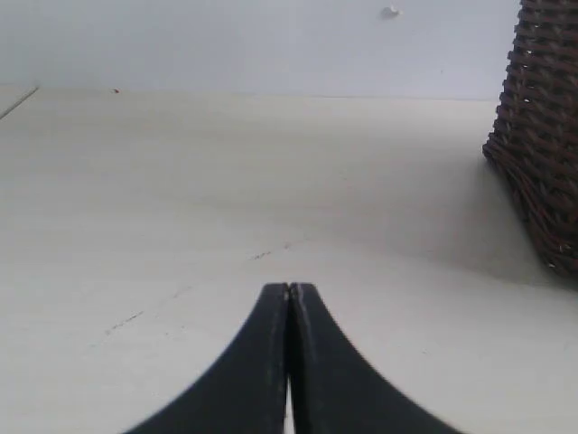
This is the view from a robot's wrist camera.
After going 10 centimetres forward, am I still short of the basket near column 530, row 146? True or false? true
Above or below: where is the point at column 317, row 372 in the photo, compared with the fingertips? In the photo, the point at column 317, row 372 is below the fingertips.
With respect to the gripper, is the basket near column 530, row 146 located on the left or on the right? I'm going with right.
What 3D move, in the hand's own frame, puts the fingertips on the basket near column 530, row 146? It's 23.4 centimetres to the right, 3.6 centimetres down and 32.4 centimetres forward.
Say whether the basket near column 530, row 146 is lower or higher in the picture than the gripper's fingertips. The basket near column 530, row 146 is higher in the picture.
